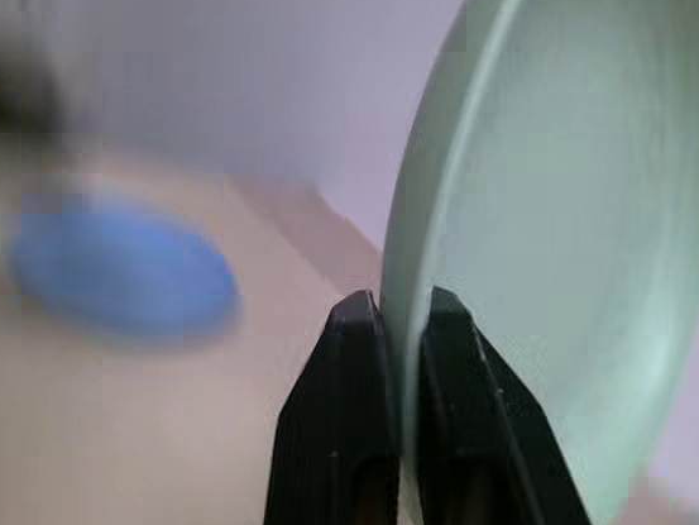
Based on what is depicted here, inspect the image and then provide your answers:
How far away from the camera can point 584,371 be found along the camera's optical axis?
17.5 cm

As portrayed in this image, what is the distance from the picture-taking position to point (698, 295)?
199 millimetres

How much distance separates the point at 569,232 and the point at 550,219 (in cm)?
1.6

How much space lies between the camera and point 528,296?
137mm

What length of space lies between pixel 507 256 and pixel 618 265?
83mm

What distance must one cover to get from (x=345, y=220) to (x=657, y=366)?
0.612 metres

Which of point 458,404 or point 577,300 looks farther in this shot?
point 577,300

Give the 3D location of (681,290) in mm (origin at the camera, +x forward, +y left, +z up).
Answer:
(198, -132, -11)

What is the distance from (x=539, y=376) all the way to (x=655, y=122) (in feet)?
0.303

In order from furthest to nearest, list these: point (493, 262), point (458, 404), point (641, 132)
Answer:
point (641, 132)
point (493, 262)
point (458, 404)

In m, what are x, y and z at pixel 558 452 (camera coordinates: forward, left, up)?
(0.062, -0.026, -0.024)

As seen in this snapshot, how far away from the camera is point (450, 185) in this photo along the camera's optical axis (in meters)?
0.068

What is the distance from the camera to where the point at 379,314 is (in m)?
0.076

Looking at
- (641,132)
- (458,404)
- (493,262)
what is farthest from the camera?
(641,132)

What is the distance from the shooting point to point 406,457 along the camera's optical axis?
7.2 cm

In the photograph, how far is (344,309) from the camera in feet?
0.256

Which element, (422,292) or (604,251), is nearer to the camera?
(422,292)

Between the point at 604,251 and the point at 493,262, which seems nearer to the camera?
the point at 493,262

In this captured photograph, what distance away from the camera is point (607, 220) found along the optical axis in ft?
0.547

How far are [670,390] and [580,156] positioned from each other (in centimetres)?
11.6

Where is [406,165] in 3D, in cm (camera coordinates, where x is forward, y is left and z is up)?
(7.5, -0.8, 1.5)

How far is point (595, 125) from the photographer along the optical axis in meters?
0.143
